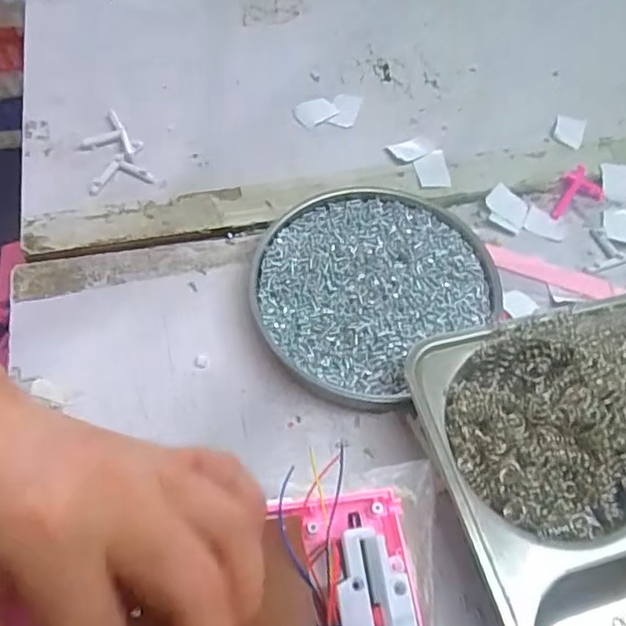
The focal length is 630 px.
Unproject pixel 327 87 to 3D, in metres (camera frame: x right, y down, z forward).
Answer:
(0.010, -0.161, 0.446)

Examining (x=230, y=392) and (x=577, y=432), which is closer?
(x=577, y=432)

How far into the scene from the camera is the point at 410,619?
9.28 inches

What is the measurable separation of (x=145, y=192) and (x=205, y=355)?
120 millimetres

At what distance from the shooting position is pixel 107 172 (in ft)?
1.29

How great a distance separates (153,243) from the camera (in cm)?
37.8

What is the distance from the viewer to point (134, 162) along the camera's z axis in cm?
40.0

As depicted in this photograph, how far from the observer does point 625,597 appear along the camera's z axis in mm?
281

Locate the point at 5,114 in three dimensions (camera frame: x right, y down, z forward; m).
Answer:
(-0.593, -0.382, 1.206)

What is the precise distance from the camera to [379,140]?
0.42 m

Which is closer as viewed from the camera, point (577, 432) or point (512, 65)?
point (577, 432)

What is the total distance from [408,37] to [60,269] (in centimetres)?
31.0

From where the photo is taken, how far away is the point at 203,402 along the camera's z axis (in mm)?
330

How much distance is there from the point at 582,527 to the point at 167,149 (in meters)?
0.33

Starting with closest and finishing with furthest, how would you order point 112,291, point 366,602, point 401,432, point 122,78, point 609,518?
1. point 366,602
2. point 609,518
3. point 401,432
4. point 112,291
5. point 122,78

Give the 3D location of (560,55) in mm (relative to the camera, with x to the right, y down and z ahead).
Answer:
(190, -198, 479)

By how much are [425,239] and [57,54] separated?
0.31m

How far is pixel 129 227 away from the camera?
37.9 centimetres

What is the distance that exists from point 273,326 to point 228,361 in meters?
0.03

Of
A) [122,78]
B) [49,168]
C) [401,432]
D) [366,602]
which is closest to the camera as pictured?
[366,602]

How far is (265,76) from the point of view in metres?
0.45

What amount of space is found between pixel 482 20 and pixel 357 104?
0.15m

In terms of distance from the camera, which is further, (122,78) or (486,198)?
(122,78)
